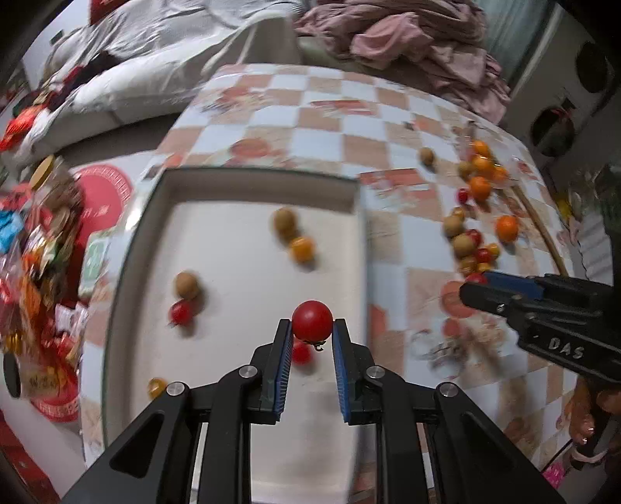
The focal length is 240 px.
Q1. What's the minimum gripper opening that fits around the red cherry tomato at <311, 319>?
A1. 2.0 centimeters, roughly.

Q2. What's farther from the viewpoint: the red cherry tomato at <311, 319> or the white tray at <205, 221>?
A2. The white tray is further away.

